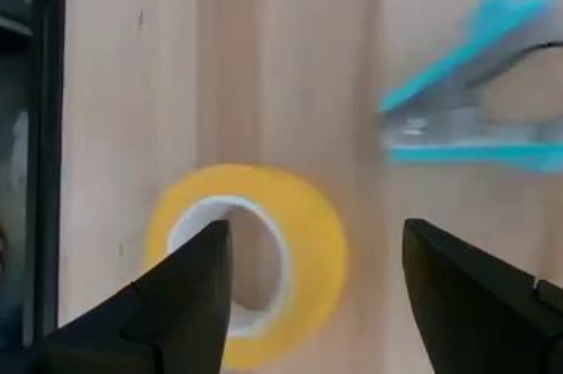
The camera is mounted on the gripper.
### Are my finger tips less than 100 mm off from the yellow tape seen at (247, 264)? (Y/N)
Y

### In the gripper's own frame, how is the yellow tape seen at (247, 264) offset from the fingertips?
left: 22 mm / down: 37 mm / forward: 51 mm

